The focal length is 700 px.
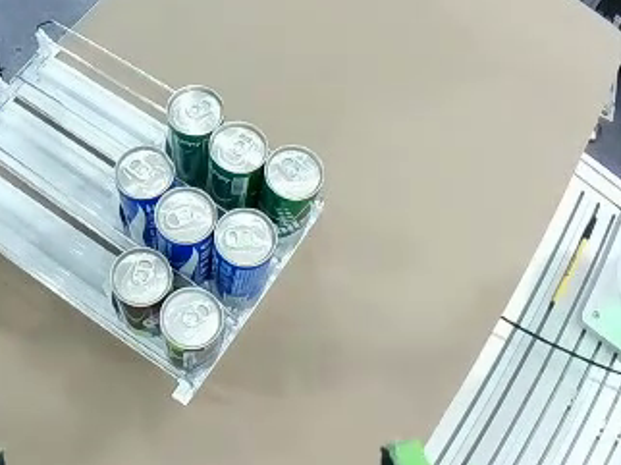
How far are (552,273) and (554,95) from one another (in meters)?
0.236

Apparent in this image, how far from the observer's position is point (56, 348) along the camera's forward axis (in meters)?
0.643

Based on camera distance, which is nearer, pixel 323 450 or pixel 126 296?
pixel 126 296

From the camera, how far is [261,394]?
66.1 centimetres

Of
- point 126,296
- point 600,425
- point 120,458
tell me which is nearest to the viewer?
point 126,296

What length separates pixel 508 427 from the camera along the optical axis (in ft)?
2.709

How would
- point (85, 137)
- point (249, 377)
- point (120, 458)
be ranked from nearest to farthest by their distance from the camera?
1. point (120, 458)
2. point (249, 377)
3. point (85, 137)

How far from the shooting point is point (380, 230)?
743mm

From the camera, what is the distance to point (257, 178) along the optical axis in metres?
0.605

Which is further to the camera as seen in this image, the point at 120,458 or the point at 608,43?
the point at 608,43

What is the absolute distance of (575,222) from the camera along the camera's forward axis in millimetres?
947

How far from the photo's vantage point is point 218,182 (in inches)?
23.98

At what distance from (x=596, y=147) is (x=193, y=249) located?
5.473 ft

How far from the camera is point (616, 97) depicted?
79.08 inches

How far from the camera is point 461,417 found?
2.688 feet

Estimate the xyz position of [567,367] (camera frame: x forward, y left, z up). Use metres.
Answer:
(0.865, -0.344, -0.173)

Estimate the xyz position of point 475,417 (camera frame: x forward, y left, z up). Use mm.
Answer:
(824, -208, -225)

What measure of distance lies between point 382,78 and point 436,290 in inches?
10.27

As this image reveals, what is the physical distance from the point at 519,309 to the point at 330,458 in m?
0.364

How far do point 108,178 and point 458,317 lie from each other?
396 millimetres

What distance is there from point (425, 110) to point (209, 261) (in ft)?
1.106

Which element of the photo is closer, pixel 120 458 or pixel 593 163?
pixel 120 458

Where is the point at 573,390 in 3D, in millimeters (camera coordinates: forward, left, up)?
(856, -351, -202)
